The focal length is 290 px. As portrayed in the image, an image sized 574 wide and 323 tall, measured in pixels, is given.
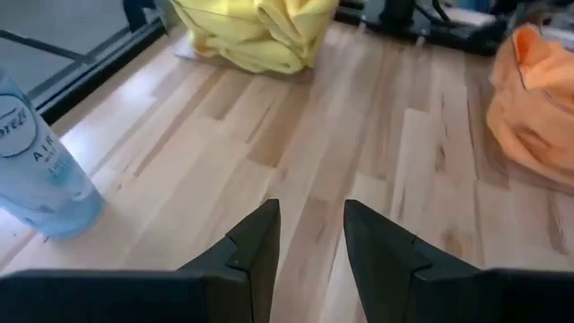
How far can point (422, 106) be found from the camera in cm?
42.1

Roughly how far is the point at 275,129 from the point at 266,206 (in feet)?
0.92

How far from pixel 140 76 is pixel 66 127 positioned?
4.74 inches

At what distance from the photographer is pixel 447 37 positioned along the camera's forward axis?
516 mm

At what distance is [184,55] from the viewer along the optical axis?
1.482 ft

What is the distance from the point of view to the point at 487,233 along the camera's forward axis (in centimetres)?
30.0

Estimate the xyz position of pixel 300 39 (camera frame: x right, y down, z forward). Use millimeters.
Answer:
(16, -162, 378)

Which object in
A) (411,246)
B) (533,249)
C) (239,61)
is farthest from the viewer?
(239,61)

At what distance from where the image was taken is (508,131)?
352 mm

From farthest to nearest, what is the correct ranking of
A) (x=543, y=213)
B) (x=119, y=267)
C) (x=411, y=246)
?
(x=543, y=213), (x=119, y=267), (x=411, y=246)

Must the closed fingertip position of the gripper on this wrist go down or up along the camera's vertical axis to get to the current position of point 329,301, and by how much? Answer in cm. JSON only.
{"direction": "down", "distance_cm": 10.0}

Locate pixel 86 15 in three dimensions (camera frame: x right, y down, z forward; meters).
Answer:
(-1.516, -1.111, 2.150)

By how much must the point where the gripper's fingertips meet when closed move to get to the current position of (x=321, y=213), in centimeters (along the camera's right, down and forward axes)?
(2.4, 3.3, 19.2)

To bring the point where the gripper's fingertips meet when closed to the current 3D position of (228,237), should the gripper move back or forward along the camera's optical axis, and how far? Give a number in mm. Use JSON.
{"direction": "back", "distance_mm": 35}

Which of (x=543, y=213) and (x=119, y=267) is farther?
(x=543, y=213)

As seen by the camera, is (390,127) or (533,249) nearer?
(533,249)

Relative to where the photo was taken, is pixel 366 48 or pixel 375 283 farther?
pixel 366 48

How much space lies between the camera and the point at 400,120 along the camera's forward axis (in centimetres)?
39.8

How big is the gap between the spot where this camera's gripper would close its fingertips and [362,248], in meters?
0.03

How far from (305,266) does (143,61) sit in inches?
15.16

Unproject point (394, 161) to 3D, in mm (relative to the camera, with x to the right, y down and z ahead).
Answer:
(128, -4, 353)

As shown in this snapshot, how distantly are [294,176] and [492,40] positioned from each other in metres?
0.46

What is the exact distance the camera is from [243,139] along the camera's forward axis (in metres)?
0.36

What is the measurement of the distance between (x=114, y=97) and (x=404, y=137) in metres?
0.39

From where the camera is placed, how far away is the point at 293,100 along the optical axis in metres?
0.41

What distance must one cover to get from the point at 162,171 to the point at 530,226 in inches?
15.88

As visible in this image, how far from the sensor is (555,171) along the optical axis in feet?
1.09
